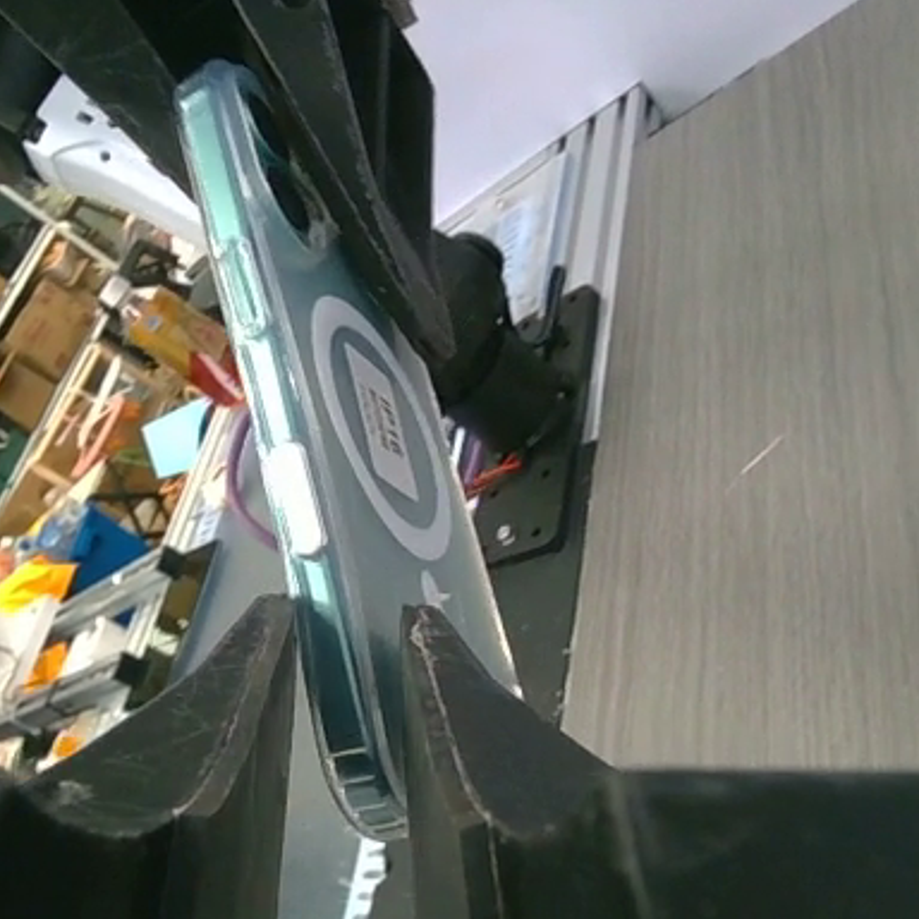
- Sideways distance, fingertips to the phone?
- About 0.4 cm to the right.
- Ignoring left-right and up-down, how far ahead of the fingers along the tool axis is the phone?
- Close to 2.3 cm.
